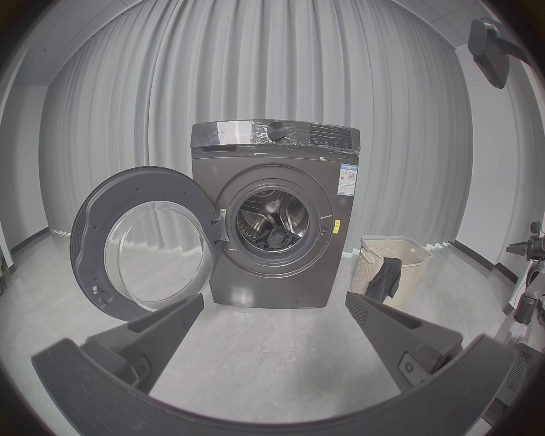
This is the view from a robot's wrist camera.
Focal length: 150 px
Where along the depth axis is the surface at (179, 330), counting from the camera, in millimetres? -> around 65 millimetres
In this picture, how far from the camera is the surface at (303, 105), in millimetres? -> around 872 millimetres
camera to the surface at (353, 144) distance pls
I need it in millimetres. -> around 450 millimetres
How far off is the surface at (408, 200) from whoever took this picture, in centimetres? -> around 109.1 centimetres
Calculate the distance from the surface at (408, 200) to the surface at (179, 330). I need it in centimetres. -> around 166.8 centimetres
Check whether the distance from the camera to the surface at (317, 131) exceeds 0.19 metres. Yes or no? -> yes
